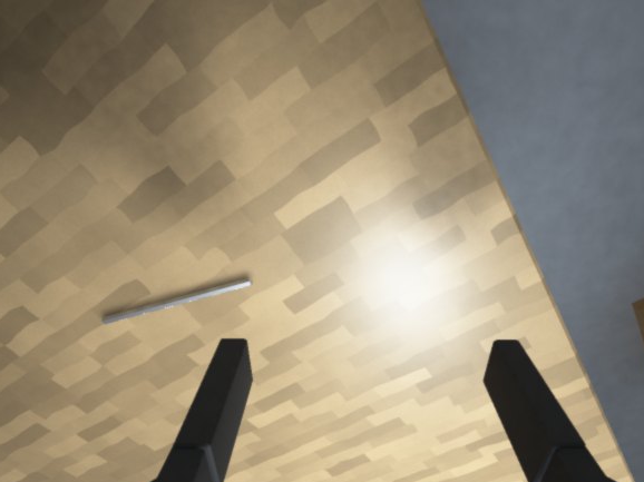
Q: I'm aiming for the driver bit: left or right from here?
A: left
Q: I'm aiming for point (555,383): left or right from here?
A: right
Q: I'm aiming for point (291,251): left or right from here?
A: left
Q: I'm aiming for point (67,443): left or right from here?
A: left
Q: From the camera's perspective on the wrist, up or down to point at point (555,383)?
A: down
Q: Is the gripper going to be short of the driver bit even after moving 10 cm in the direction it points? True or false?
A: False
